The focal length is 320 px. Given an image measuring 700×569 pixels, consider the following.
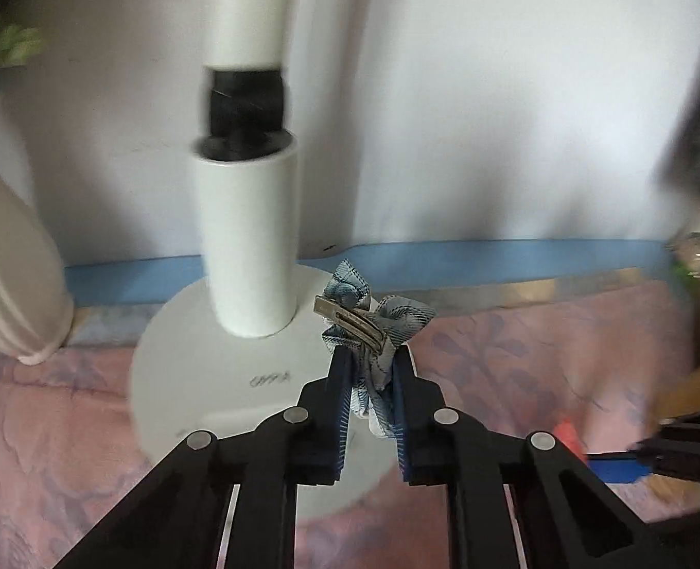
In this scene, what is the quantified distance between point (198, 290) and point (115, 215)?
0.126 m

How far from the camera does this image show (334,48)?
0.163m

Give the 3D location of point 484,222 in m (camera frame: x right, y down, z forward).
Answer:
(0.144, -0.066, 0.314)

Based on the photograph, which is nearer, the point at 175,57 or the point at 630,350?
the point at 175,57

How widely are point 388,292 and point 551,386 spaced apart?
0.464 feet

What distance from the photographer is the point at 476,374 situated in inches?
7.39

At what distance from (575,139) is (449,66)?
174mm

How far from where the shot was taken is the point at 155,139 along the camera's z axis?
0.180 m

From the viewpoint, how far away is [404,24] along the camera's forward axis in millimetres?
154

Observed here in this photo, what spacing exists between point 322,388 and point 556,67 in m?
0.298

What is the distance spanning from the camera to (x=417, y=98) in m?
0.200

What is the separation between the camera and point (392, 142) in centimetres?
22.7

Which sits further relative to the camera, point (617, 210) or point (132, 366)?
point (617, 210)

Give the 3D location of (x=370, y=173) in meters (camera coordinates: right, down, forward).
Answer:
(0.016, -0.090, 0.246)

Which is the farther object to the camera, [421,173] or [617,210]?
[617,210]

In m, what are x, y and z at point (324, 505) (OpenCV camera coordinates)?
(-0.015, 0.111, 0.130)

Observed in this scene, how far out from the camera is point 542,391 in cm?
18.1

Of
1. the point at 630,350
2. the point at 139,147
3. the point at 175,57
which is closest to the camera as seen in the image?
the point at 175,57

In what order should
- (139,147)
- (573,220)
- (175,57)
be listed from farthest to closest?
(573,220)
(139,147)
(175,57)

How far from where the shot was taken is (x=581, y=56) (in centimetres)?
16.8

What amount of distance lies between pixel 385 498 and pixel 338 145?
233 mm

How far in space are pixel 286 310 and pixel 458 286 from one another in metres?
0.141

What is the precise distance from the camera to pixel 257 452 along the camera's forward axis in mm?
67
